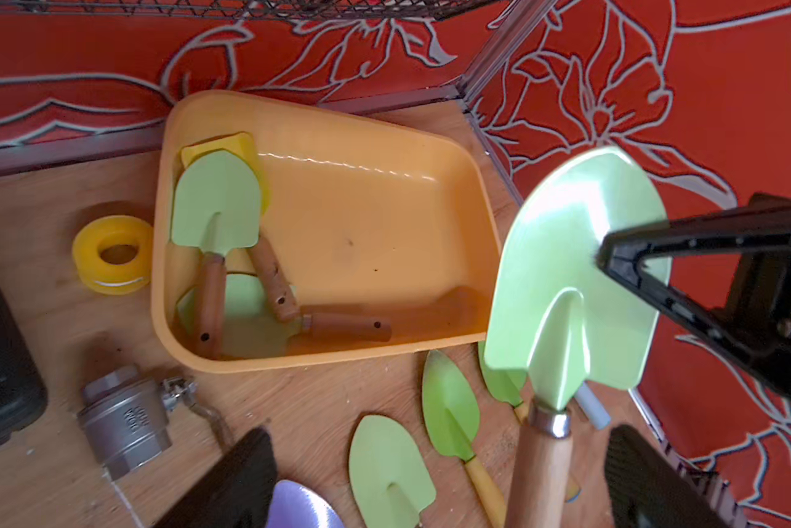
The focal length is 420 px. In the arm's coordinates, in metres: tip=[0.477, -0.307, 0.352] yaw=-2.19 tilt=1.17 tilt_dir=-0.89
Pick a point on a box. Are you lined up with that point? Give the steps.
Box: at (370, 238)
Going straight down, the gripper lands at: (219, 505)
Offset right in the image ~ 0.095 m
Offset up in the image ~ 0.252 m
Image right, in the arm's axes = (cos(yaw), sin(yaw)) = (cos(-2.19), sin(-2.19)) = (-0.580, -0.814)
Image up, in the arm's axes = (-sin(yaw), cos(yaw)) = (0.814, -0.580)
Move = offset right * image right + offset up * image up = 0.095 * (-0.580, -0.814) + 0.252 * (0.814, -0.580) = (0.150, -0.223) m
Target = tip + move = (0.477, -0.307) + (0.150, -0.223) = (0.627, -0.530) m
Distance to move = sqrt(0.150**2 + (-0.223)**2) = 0.269 m
Lined up (within 0.02 m)? 0.269 >= 0.02, so no
